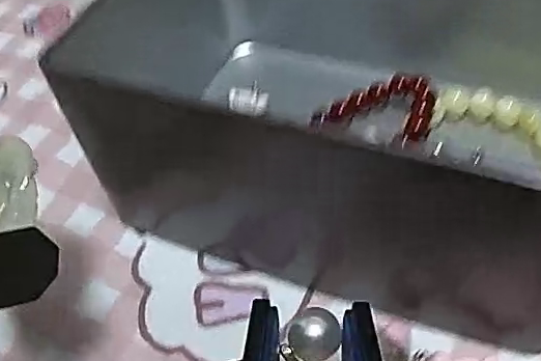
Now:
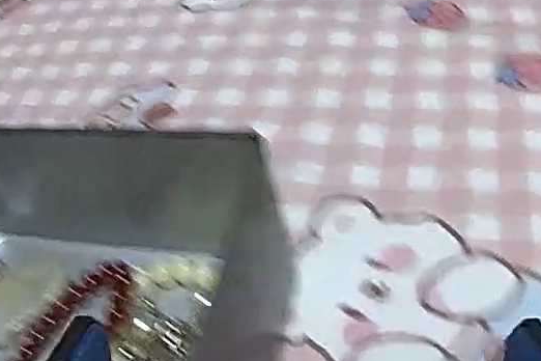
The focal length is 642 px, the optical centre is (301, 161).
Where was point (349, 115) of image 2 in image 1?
out of view
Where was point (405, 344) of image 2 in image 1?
out of view
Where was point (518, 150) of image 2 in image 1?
out of view
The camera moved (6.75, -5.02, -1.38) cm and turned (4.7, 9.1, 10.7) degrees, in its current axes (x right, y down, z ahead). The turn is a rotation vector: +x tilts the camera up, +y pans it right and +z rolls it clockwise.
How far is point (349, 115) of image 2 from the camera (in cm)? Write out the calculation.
In image 1: out of view, so can't triangulate
Estimated depth ≈ 29.0 cm
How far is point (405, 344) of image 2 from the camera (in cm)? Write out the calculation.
In image 1: out of view, so can't triangulate
Estimated depth ≈ 20.6 cm
